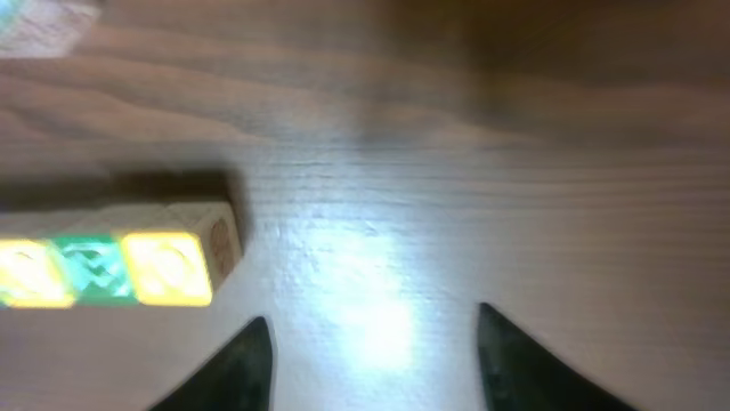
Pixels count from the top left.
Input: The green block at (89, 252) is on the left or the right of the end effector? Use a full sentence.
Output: To grasp the green block at (89, 252), the jaws have to slide left.
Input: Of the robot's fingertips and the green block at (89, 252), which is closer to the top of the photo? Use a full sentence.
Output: The green block at (89, 252) is closer to the top edge than the robot's fingertips.
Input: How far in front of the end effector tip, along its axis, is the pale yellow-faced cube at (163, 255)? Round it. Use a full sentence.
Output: Along the tool axis, the pale yellow-faced cube at (163, 255) sits beyond the tool tip by 4 cm.
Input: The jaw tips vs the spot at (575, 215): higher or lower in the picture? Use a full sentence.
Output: In the picture, the jaw tips appear lower than the spot at (575, 215).
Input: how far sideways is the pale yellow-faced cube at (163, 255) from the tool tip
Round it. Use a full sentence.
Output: The lateral offset of the pale yellow-faced cube at (163, 255) from the gripper fingertips is 7 cm left.
